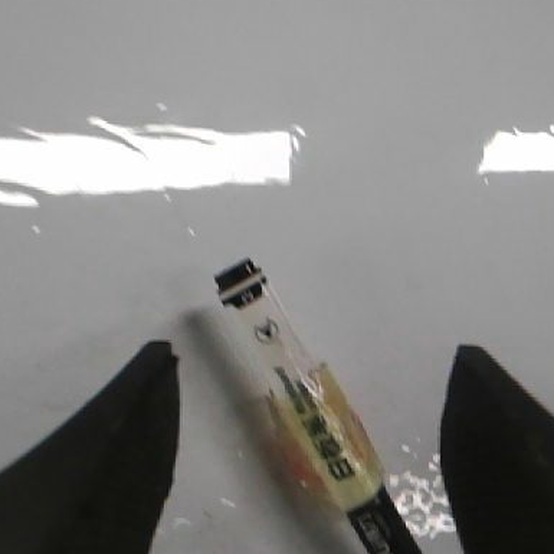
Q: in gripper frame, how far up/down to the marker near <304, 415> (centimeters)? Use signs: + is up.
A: -6
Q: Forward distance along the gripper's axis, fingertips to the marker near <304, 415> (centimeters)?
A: 8
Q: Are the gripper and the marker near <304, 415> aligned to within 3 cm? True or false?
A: False
